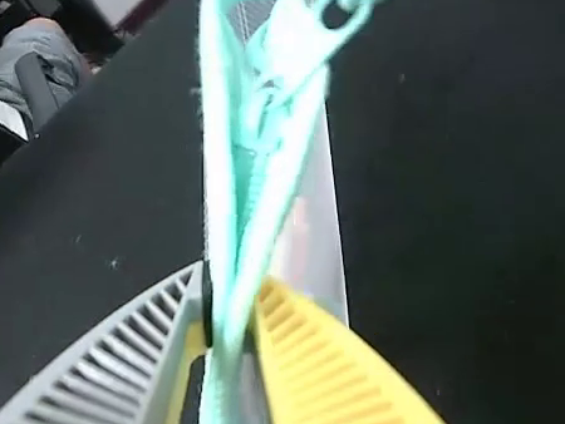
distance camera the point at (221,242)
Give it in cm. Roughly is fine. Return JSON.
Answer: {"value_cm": 12}
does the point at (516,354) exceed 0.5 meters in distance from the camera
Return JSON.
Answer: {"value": false}
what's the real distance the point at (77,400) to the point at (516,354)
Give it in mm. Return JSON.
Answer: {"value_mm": 225}
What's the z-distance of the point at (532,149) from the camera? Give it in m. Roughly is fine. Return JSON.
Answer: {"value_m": 0.30}
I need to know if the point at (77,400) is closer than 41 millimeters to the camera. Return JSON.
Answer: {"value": false}
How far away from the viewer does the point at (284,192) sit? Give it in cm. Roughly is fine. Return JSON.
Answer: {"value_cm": 13}
